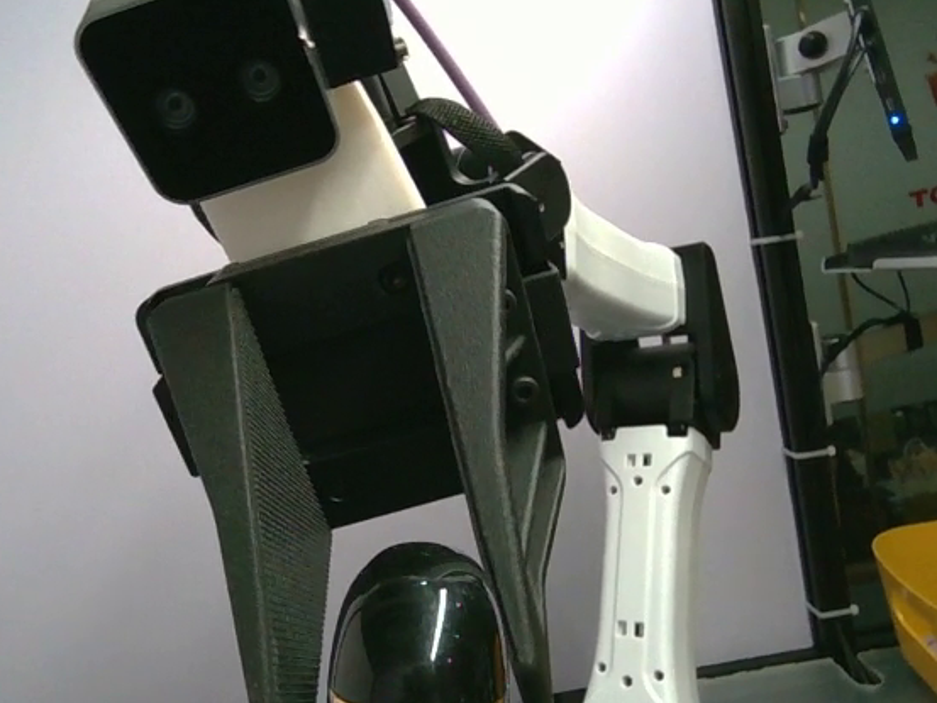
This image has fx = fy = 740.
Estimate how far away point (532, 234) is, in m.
0.196
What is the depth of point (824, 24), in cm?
62.4
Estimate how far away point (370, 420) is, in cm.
17.5
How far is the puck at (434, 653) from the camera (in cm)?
8.7
